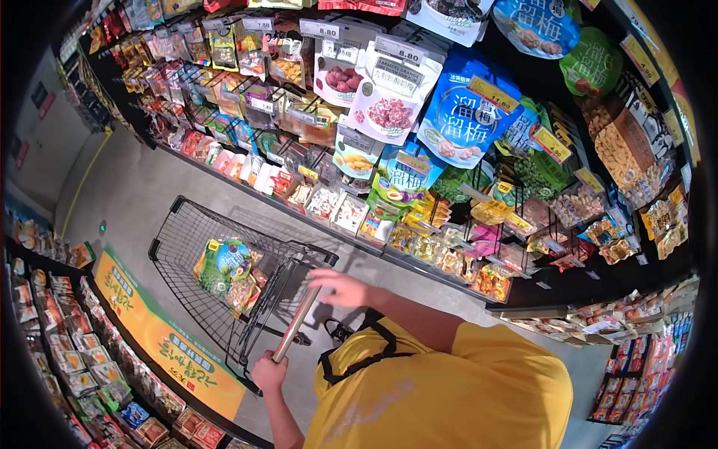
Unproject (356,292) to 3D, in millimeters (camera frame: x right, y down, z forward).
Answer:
(2, 154, 474)

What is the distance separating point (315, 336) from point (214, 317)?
727 mm

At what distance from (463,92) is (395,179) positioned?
1.270 feet

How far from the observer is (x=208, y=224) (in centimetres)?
101.3

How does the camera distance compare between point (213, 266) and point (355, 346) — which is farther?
point (213, 266)

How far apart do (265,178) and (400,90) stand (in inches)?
44.89

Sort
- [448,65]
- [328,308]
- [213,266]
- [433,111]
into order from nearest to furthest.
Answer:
[448,65] < [433,111] < [213,266] < [328,308]

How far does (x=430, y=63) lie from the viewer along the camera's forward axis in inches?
14.43

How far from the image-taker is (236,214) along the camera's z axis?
148.5cm

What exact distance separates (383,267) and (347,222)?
375 millimetres

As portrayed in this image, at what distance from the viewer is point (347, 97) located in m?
0.547

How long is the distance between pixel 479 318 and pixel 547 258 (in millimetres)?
699

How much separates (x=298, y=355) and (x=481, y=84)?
4.847ft

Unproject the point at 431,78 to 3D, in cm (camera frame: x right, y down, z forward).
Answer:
(15.6, -29.0, 39.1)

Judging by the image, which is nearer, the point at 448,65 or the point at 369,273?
the point at 448,65

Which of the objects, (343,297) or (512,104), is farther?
(343,297)

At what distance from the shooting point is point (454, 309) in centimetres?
135.2

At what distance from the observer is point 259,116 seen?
0.819m

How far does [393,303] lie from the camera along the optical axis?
45.7 centimetres

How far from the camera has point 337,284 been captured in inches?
19.06

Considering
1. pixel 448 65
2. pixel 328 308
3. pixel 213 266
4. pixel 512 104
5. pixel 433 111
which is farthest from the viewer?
pixel 328 308

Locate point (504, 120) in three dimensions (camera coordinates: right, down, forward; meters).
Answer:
(0.332, -0.222, 0.400)

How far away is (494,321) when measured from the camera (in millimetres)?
1385
